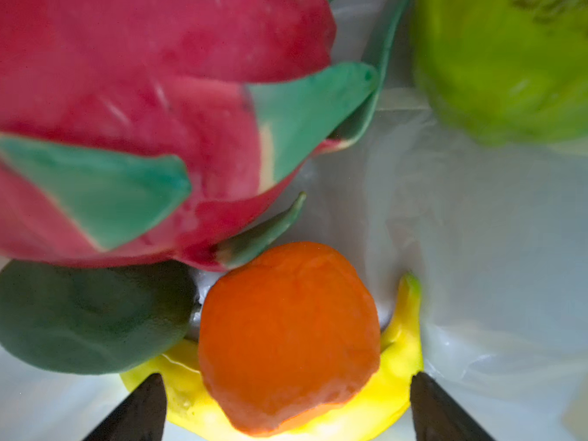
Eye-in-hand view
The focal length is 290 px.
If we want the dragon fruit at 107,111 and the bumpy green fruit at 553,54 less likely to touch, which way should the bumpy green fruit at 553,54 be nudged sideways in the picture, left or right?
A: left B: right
B: right
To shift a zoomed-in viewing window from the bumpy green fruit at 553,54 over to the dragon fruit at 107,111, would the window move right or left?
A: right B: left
B: left
